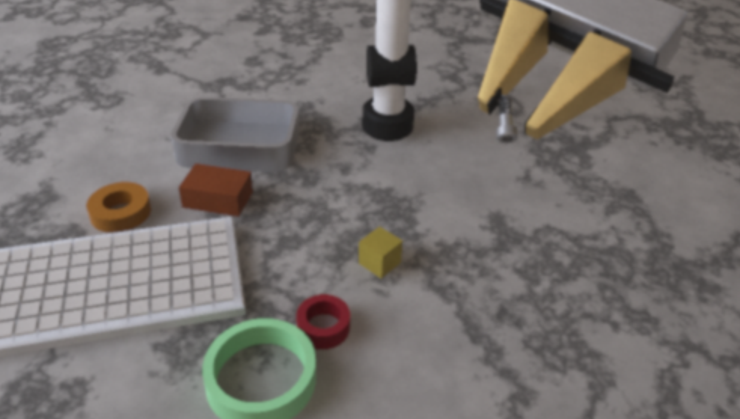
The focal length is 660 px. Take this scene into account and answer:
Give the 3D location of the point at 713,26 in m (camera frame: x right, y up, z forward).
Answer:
(0.613, 0.327, 1.158)

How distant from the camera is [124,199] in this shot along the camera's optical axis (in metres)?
0.742

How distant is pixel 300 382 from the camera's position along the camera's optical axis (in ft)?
1.800

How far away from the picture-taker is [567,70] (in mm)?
383

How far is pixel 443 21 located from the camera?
1.139 m

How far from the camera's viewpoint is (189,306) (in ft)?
2.022

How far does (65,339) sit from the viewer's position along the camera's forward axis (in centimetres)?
59.1

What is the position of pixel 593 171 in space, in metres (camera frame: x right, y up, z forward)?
(0.276, 0.048, 0.818)

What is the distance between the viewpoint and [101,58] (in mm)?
1003

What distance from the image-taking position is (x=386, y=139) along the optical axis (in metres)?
0.847

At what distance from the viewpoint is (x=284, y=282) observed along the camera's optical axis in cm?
66.3

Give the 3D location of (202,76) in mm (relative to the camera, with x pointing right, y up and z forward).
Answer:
(-248, 198, 970)

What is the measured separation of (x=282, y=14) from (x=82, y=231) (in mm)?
588

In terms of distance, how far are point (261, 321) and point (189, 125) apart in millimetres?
350

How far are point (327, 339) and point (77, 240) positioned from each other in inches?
11.28
